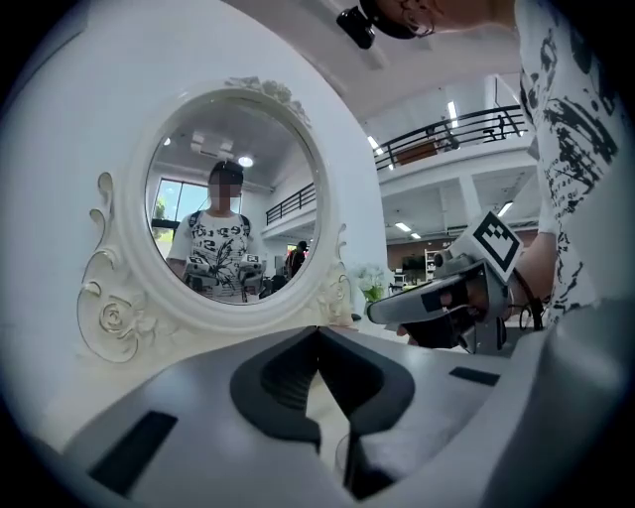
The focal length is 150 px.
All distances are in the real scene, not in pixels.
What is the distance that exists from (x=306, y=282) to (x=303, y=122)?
1.709 feet

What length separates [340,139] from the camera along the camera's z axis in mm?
628

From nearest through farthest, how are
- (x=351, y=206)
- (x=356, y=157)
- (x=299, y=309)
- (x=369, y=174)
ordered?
(x=299, y=309) → (x=351, y=206) → (x=356, y=157) → (x=369, y=174)

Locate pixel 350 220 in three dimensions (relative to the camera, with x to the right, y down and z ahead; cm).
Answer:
(13.6, -13.5, 59.8)

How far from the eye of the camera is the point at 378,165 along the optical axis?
3.067 meters

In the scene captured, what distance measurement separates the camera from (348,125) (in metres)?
0.764

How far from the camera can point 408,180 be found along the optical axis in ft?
8.110

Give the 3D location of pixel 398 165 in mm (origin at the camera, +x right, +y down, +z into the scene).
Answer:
(1783, -1956, 2796)

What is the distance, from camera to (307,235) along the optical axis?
1.533 ft

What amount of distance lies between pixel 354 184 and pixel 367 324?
61.9cm

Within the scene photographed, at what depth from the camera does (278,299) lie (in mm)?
332

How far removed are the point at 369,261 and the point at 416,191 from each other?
287.9 cm

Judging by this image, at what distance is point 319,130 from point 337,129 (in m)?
0.218

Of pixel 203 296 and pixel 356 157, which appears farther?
pixel 356 157

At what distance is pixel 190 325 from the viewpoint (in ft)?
0.657

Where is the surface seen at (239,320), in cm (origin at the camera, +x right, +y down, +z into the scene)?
(-14.9, 13.0, 25.4)

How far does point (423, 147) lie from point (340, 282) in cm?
369.0

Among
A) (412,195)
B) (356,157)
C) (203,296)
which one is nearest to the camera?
(203,296)

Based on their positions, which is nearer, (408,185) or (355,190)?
(355,190)

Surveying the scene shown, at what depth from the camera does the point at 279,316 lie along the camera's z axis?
316 mm

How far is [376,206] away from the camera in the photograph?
3.032 feet

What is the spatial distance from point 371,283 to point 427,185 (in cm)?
286.0

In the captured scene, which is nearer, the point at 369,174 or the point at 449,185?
the point at 369,174
